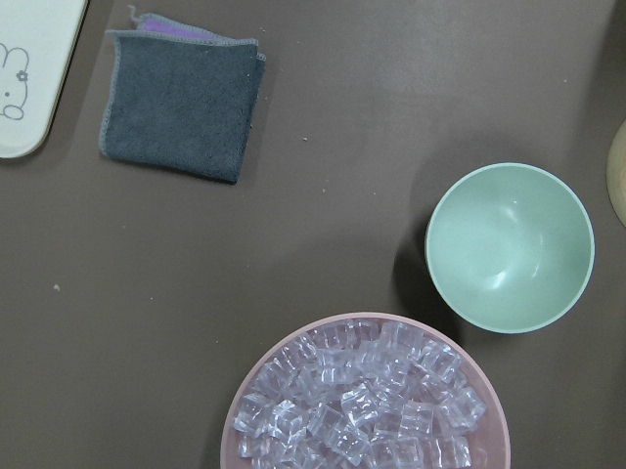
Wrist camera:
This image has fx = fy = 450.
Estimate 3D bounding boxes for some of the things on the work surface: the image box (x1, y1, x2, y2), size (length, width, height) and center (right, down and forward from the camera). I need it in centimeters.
- mint green bowl: [425, 163, 595, 333]; [13.1, 12.9, 5.3]; [15.7, 1.2, 38.5] cm

